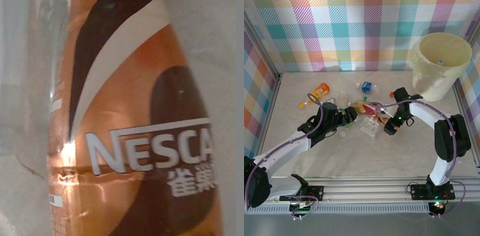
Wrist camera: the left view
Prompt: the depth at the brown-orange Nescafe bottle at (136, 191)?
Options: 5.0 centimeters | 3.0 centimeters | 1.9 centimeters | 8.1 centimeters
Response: 8.1 centimeters

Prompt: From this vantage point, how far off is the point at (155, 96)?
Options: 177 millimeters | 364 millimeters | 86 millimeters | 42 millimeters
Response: 86 millimeters

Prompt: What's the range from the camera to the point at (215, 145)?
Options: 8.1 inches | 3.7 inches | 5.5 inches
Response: 5.5 inches

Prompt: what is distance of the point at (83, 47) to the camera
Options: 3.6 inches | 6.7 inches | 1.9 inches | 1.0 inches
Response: 3.6 inches

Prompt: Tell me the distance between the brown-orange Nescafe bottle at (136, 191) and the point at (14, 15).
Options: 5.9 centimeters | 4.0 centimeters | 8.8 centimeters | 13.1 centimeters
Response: 5.9 centimeters

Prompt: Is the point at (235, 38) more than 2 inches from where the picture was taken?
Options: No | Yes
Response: Yes

